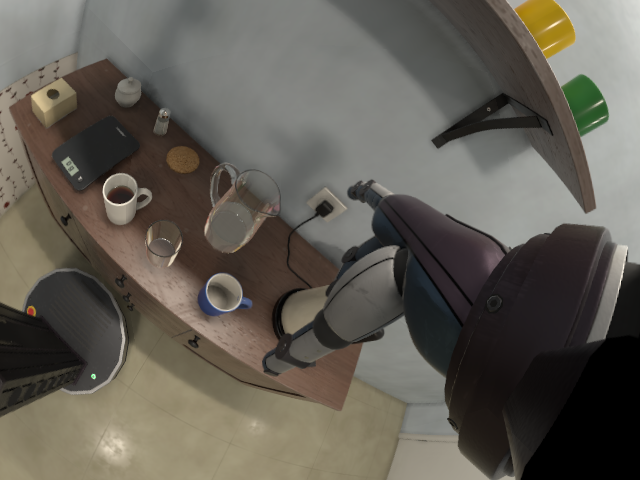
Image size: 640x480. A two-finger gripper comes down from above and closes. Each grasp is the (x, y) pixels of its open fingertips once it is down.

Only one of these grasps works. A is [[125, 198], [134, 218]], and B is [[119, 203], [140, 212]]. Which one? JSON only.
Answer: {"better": "A", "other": "slips"}

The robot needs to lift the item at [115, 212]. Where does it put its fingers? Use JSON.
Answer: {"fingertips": [[129, 192], [136, 218]]}

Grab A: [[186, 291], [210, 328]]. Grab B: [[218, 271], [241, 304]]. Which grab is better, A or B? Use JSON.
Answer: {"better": "B", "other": "misses"}

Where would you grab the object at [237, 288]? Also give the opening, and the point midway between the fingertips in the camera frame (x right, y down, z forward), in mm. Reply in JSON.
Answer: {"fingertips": [[201, 284], [223, 316]], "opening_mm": 90, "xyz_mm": [-248, 139, 523]}

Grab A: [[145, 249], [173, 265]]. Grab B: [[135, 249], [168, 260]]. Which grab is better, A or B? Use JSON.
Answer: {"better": "A", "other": "finger_hits_object"}

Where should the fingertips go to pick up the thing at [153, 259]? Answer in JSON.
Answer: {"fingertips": [[142, 251], [175, 265]]}

